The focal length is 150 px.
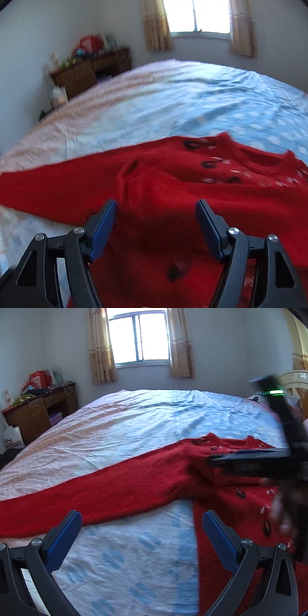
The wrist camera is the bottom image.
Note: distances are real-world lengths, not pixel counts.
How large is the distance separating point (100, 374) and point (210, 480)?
2178mm

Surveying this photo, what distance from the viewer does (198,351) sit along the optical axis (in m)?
1.56

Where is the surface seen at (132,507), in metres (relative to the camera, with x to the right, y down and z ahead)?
(-0.032, 0.068, 0.209)

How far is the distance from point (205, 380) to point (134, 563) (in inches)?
88.78

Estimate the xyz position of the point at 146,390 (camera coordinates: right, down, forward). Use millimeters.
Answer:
(-62, -670, 1242)

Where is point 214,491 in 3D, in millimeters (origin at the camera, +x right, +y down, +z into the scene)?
(94, 44, 207)

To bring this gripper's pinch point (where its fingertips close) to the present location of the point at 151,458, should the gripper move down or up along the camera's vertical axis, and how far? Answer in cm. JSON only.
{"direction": "up", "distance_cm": 4.9}

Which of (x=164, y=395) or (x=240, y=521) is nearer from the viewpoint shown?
(x=240, y=521)

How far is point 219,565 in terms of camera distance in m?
0.13

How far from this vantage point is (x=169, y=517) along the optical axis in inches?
7.77

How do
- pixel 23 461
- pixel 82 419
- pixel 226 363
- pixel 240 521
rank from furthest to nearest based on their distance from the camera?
pixel 226 363, pixel 82 419, pixel 23 461, pixel 240 521

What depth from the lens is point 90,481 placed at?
25.5 centimetres

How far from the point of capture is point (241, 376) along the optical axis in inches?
65.28

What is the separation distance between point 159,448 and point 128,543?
0.23m

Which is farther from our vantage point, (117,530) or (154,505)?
(154,505)

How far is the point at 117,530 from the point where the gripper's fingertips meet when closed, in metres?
0.08

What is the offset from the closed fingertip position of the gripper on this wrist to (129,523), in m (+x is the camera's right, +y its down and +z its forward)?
(-0.022, 0.045, 0.063)

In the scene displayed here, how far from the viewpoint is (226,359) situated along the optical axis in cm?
156.4

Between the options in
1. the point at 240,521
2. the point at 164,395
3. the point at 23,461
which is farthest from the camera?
the point at 164,395

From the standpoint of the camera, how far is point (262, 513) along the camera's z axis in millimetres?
174

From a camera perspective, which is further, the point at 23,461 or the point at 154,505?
the point at 23,461

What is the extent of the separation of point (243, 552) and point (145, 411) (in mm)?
629

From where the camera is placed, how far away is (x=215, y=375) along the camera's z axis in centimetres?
172.7

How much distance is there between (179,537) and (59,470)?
289 mm

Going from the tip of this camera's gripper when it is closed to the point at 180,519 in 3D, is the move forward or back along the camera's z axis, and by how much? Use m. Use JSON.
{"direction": "forward", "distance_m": 0.066}

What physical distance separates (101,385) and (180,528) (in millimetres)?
2318

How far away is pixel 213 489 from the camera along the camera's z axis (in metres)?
0.21
